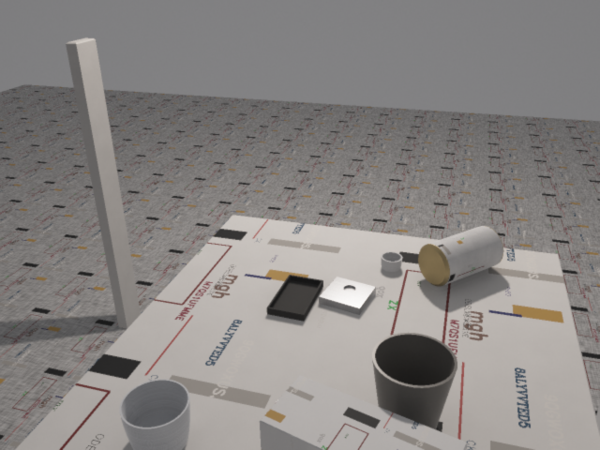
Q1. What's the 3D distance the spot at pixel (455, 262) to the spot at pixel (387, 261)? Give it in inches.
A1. 4.3 in

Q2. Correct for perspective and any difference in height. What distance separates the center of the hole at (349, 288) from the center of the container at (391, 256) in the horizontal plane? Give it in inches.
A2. 4.2 in

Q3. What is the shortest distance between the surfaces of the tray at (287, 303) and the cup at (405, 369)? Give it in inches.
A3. 7.2 in

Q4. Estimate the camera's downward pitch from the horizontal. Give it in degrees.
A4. 26 degrees

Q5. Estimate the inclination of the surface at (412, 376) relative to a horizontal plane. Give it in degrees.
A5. 81 degrees

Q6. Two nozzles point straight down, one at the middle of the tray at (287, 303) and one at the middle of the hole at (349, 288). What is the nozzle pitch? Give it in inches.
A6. 3.1 in

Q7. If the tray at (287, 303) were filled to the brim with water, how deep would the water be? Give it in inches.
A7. 0.3 in

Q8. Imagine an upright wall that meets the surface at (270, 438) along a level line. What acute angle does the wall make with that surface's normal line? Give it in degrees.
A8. 90 degrees

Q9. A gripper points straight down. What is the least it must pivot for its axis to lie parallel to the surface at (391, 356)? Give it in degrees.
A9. 9 degrees

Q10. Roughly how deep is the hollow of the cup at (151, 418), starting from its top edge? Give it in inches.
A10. 1.7 in

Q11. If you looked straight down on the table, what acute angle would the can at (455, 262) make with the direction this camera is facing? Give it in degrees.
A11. 59 degrees

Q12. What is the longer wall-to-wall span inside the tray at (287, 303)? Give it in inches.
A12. 3.5 in

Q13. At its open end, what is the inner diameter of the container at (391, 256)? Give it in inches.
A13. 1.1 in

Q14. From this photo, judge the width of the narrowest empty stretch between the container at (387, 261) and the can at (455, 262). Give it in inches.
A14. 1.1 in

